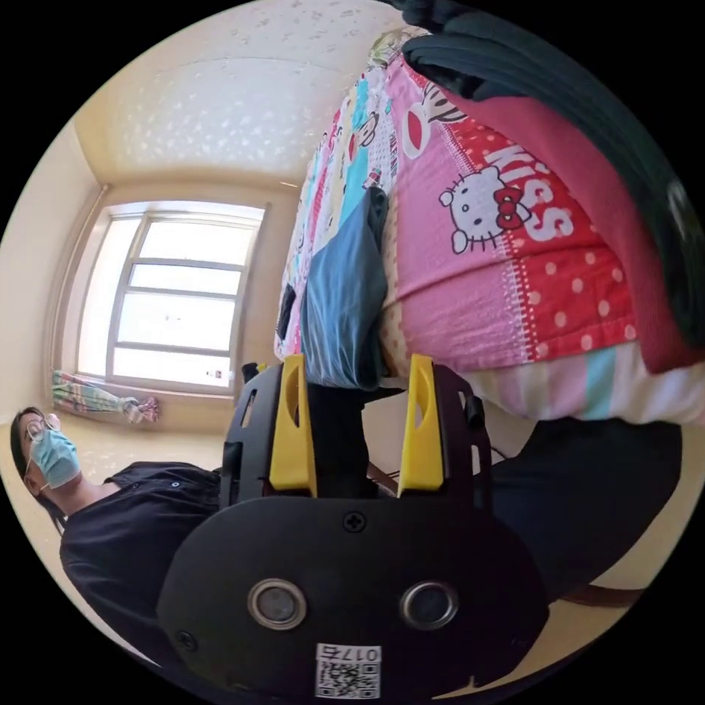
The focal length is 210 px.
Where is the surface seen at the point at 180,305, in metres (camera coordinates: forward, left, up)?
(1.397, 1.454, 0.416)

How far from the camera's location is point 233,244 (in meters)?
1.61

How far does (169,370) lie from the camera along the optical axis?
134.5cm

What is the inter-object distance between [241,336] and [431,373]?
1.66 metres

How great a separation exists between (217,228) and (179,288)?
2.191 feet

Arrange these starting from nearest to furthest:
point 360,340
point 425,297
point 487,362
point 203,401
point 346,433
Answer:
1. point 487,362
2. point 425,297
3. point 360,340
4. point 346,433
5. point 203,401

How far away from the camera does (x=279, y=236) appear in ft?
5.14

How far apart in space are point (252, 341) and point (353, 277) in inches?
59.49

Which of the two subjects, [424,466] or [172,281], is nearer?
[424,466]

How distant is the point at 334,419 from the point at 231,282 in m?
1.68

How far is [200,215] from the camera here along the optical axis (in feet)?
4.65

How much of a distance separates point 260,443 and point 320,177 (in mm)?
1035

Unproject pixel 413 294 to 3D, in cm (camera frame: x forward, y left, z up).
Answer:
(17.5, -5.3, 5.1)

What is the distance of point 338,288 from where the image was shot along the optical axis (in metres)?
0.24

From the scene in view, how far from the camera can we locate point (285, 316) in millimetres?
878

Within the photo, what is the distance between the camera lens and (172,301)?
4.476ft

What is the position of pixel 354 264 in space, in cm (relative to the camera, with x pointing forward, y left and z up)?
(22.7, -0.2, 10.0)

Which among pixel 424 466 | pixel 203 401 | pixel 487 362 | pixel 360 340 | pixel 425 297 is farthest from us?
pixel 203 401

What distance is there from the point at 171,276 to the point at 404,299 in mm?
2110

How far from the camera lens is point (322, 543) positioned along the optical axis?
38 mm

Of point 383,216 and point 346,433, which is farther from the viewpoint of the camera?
point 346,433

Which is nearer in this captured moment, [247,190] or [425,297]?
[425,297]

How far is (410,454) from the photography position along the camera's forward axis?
0.07 meters
